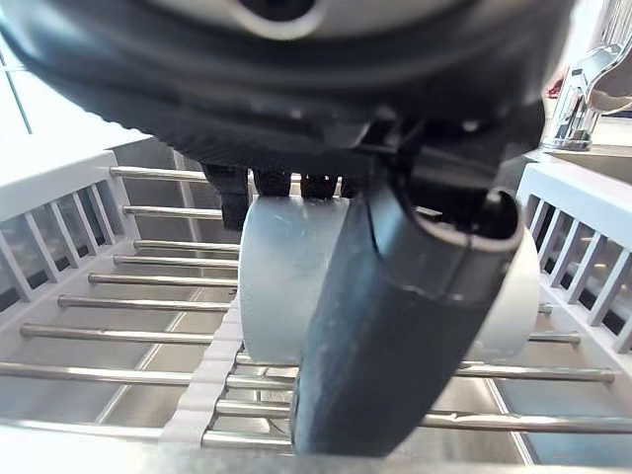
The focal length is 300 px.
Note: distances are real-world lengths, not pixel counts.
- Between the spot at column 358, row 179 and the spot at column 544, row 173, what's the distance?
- 233 mm.
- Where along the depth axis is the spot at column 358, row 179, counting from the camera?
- 73 mm.
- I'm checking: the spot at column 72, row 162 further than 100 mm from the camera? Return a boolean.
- True
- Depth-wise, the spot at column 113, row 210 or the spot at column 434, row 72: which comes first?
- The spot at column 434, row 72.
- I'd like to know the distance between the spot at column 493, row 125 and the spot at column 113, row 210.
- 297 mm.
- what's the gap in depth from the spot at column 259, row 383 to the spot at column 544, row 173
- 126 mm.
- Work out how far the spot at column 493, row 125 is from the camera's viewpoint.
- 52 mm.
